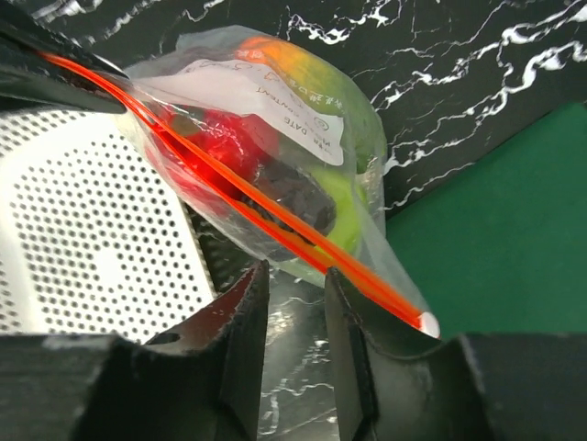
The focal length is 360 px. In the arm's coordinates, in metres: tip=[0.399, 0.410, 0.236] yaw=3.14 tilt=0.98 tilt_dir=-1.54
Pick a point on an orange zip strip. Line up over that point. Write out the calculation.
Orange zip strip: pixel (315, 257)
Going straight down, the gripper lands at: (307, 266)
Gap right in the image ~ 0.009 m
Gap up in the image ~ 0.006 m
Image right, in the arm's axes = (cos(yaw), sin(yaw)) = (cos(3.14), sin(3.14)) = (-1.000, 0.002)
Image up, in the arm's axes = (-sin(yaw), cos(yaw)) = (-0.002, -1.000)
Move = gap right * image right + gap up * image up = 0.009 * (-1.000, 0.002) + 0.006 * (-0.002, -1.000) = (-0.009, -0.006) m
Target = tip + move = (0.399, 0.410) + (-0.009, -0.006) = (0.390, 0.404) m
Distance to move = sqrt((-0.009)**2 + (-0.006)**2) = 0.011 m
Lined up before the move (within 0.02 m)? 0.011 < 0.02, so yes
